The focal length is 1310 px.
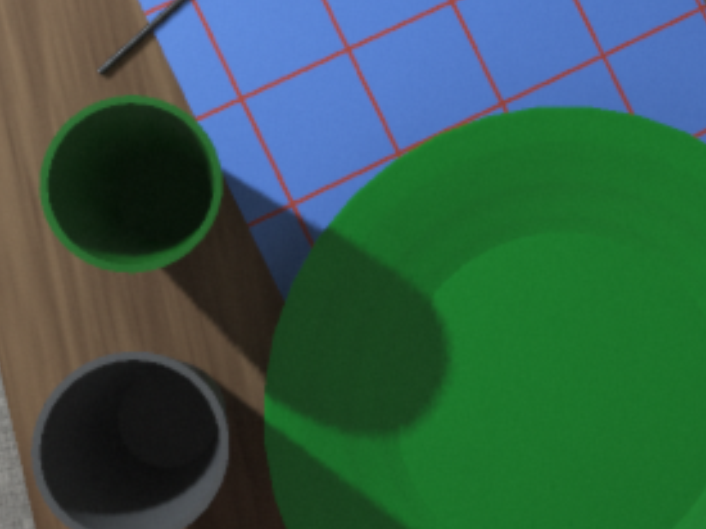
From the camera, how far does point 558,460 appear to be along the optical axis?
59.0 cm

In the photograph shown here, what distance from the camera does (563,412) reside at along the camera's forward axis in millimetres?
590

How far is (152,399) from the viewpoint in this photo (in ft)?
1.938

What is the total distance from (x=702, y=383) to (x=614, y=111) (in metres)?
0.131

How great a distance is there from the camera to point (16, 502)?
146.5cm

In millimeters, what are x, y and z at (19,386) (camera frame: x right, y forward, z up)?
(-143, 595, -52)

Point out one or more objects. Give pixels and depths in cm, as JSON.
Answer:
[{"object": "cup", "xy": [132, 448], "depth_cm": 59.1}]

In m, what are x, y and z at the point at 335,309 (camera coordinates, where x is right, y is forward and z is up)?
(-0.007, 0.578, -0.019)

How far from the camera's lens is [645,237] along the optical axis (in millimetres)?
588

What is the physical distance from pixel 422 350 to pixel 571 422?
0.245 feet

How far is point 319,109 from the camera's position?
0.594 m

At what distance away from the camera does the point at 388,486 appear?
58.7cm

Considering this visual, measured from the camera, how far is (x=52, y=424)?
50.3cm
